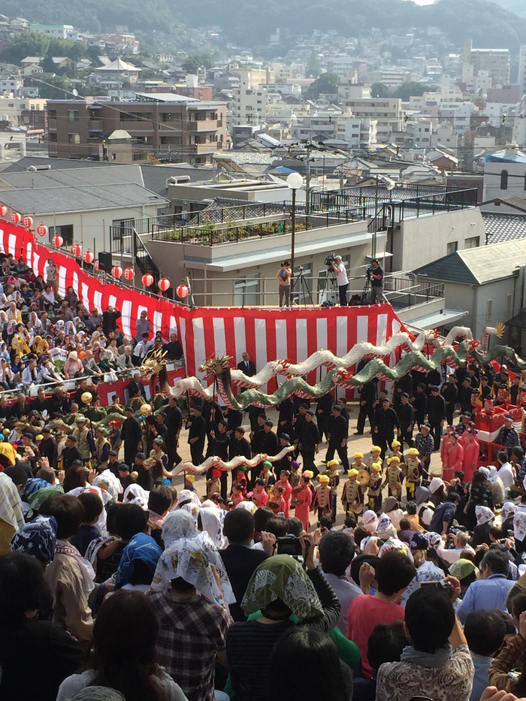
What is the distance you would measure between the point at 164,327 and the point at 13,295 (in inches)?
144

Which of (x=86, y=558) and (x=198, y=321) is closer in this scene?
(x=86, y=558)

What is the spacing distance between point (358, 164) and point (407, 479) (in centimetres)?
6114

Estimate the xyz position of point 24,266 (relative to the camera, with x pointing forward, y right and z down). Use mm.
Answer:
(21297, -5455, -1924)

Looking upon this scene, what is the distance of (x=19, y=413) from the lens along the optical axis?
46.3ft

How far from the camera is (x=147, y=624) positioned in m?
3.76

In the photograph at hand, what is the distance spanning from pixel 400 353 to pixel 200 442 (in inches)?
224

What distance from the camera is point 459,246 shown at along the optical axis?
34.2 m

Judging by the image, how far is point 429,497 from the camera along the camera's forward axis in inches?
451

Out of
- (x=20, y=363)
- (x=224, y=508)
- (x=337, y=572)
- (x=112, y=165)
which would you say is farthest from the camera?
(x=112, y=165)

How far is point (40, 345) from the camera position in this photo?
1716cm

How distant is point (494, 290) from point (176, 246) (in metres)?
10.8

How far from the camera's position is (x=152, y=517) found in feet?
22.0

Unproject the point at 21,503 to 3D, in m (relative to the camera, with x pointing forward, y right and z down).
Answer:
(6.50, -1.69, 1.07)

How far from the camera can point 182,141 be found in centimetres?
7412

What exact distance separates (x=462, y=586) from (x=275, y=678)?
3.42 metres

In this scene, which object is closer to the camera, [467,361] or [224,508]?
[224,508]

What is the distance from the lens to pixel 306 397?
16.6 meters

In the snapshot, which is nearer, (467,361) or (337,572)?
(337,572)

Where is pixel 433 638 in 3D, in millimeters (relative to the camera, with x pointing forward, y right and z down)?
(4148, 758, 1282)

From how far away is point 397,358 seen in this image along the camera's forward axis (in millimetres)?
18547

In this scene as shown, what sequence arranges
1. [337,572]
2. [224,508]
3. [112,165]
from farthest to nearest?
[112,165] → [224,508] → [337,572]

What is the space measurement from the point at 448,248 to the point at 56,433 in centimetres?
2295
